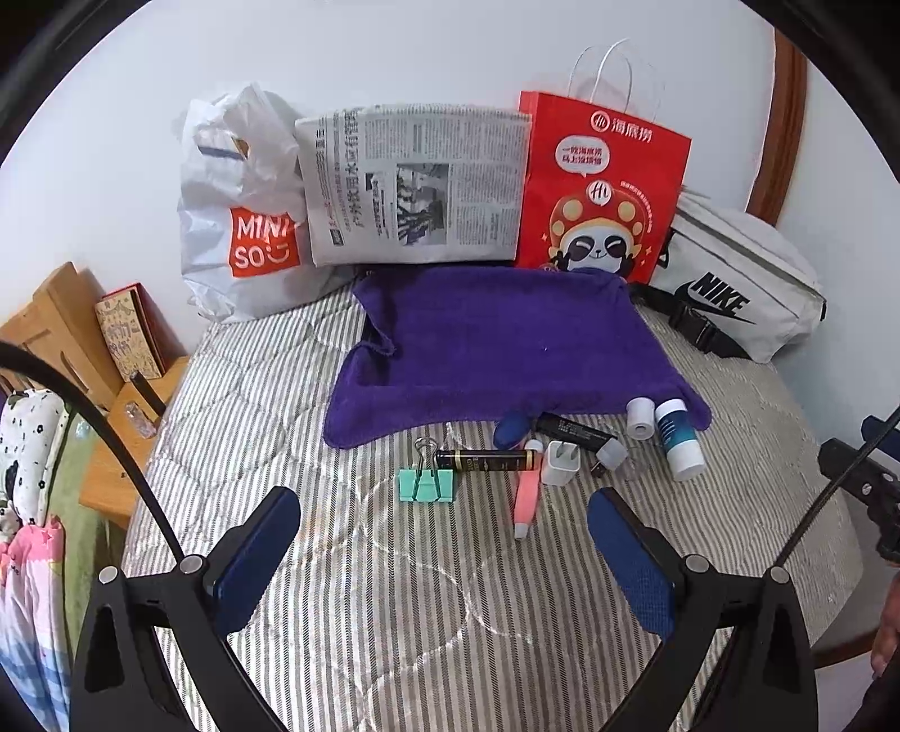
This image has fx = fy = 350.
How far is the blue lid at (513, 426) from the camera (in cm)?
28.6
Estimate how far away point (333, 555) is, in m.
0.228
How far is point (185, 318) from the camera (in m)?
0.551
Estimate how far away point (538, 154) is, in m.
0.325
